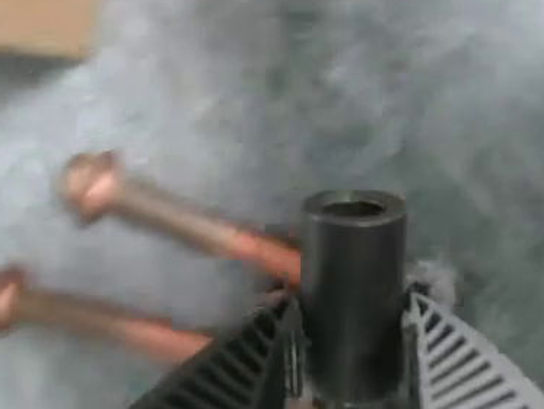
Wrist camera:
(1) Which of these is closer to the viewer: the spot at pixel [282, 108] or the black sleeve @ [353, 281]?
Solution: the black sleeve @ [353, 281]
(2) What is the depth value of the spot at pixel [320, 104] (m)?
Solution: 0.17 m
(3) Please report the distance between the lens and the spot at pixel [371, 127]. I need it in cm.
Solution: 16 cm
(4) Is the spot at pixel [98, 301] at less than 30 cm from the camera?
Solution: yes
